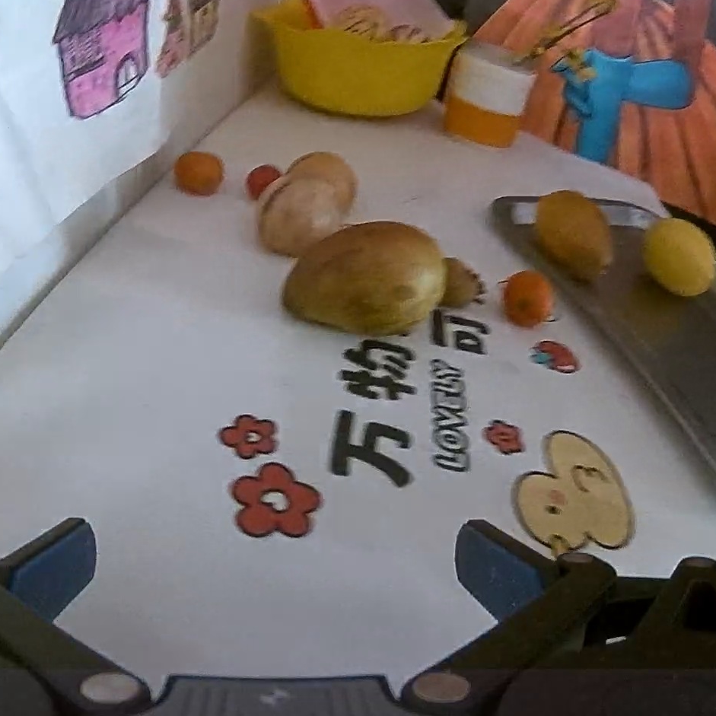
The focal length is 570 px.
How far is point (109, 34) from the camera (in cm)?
23.1
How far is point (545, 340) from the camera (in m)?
0.290
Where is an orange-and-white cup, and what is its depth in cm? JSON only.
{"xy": [488, 87], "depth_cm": 47.1}
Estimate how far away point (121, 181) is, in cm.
31.6
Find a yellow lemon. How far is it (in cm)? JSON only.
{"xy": [679, 256], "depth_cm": 32.2}
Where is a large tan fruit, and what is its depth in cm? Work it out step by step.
Position in the image: (370, 279)
Opposite edges: (299, 259), (442, 294)
Apparent size = √((442 - 299)² + (294 - 259)²) = 147 px
True size ≈ 6.7 cm
Depth = focal length · true size / apparent size = 570 · 6.7 / 147 = 26.0 cm
